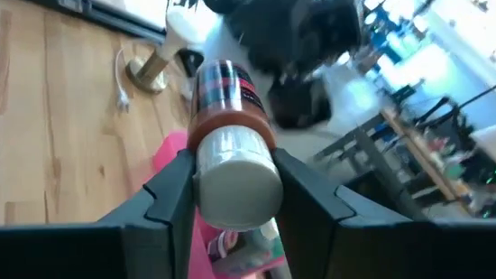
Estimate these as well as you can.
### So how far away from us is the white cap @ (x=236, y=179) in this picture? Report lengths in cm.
Approximately 8.6 cm.

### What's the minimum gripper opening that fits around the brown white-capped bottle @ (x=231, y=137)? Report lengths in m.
Approximately 0.029 m.

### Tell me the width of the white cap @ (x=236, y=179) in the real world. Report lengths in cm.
Approximately 2.5 cm.

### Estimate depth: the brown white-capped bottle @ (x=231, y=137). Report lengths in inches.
Approximately 3.7 in.

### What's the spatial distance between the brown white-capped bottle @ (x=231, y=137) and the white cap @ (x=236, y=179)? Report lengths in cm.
Approximately 1.5 cm.

